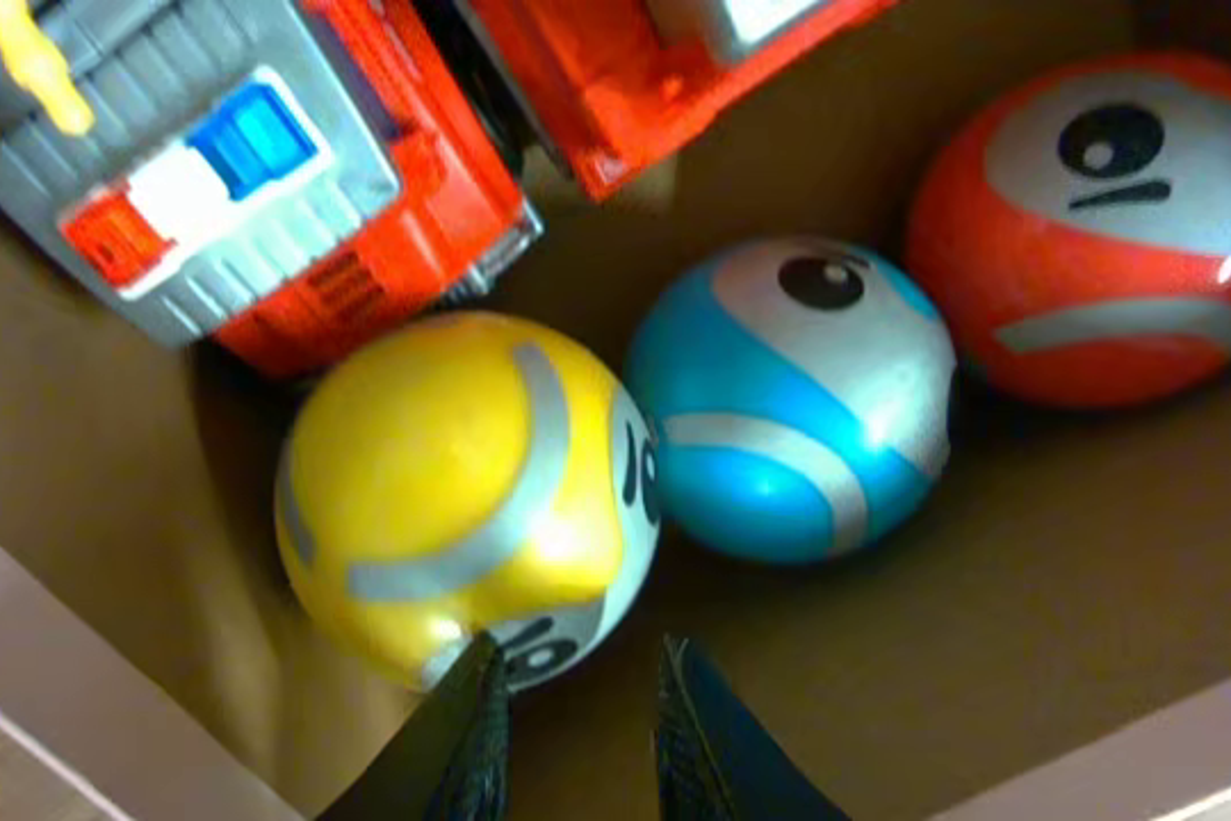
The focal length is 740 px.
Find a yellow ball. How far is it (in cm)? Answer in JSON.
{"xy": [466, 477], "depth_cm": 9.1}
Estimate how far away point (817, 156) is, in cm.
15.0
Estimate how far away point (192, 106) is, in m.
0.077
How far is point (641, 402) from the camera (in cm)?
11.5
